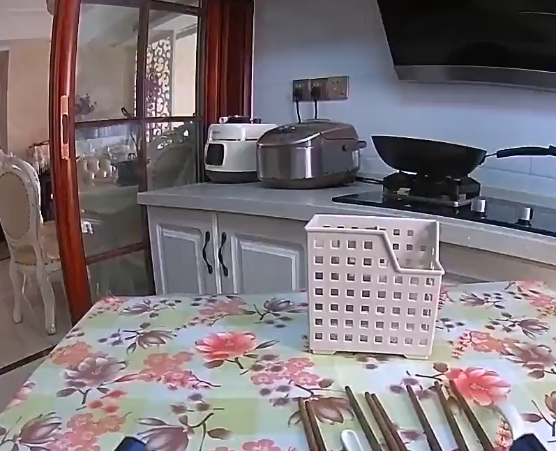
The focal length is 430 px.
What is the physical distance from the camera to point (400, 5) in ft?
3.76

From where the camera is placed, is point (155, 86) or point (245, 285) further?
point (155, 86)

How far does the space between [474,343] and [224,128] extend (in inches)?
49.53

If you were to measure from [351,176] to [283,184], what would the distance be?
24.0 centimetres

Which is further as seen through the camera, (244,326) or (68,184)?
(68,184)

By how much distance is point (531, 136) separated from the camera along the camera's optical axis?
1.15 m

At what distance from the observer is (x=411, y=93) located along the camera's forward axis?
1400mm

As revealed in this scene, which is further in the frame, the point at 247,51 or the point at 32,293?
the point at 32,293

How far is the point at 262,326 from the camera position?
557mm

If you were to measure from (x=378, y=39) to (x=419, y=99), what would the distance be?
28.6 centimetres

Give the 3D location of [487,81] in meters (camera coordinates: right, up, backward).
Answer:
(0.605, 0.464, -1.144)

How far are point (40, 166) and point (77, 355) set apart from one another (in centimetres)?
465.0

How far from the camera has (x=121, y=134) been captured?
1581 millimetres

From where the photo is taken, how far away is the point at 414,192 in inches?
42.58

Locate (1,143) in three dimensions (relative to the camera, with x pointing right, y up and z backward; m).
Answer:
(-3.324, 1.174, -4.389)

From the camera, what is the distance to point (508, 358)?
0.44m

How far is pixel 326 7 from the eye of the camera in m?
1.57

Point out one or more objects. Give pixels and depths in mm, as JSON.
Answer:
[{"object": "white perforated utensil basket", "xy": [374, 288], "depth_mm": 446}, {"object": "floral tablecloth table", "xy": [164, 406], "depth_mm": 381}]
